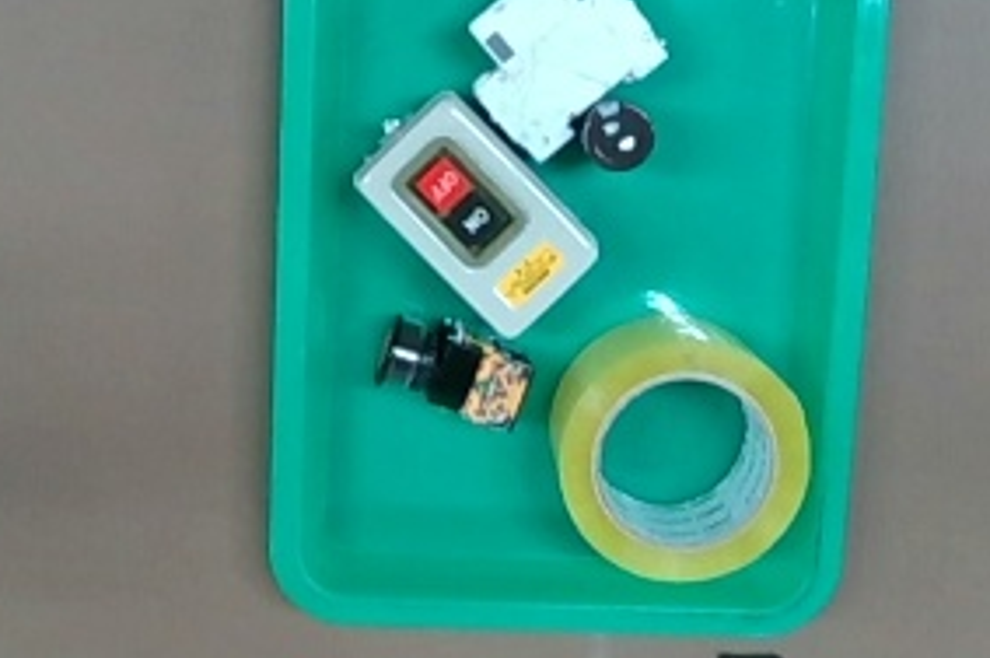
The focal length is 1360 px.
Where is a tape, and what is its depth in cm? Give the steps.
Location: (694, 540)
Opposite edges: (569, 367), (779, 536)
Span in pixels = √((779 − 569)² + (536 − 367)²) = 270 px
Physical span ≈ 11.8 cm
Depth = focal length × physical span / span in pixels = 1360 × 11.8 / 270 = 59.4 cm
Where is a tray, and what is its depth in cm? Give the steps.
Location: (414, 516)
Opposite edges: (279, 256), (867, 276)
Span in pixels = √((867 − 279)² + (276 − 256)²) = 588 px
Physical span ≈ 26.3 cm
Depth = focal length × physical span / span in pixels = 1360 × 26.3 / 588 = 60.8 cm
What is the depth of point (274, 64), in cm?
61.7
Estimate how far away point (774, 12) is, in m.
0.61
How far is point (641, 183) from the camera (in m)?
0.62
